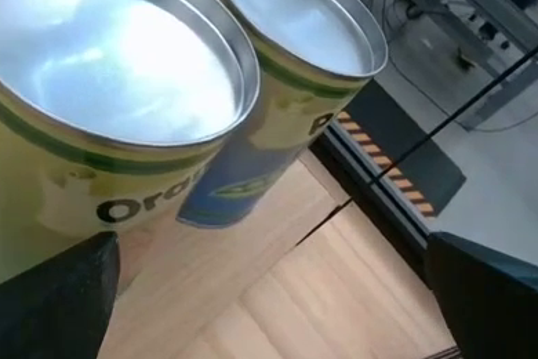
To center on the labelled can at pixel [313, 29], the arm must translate right.
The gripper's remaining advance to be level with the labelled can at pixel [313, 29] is 6.9 centimeters.
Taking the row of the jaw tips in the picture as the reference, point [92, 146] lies above it.
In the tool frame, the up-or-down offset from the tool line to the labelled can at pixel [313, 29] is 4.8 centimeters up.
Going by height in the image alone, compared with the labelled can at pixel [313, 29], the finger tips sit lower.
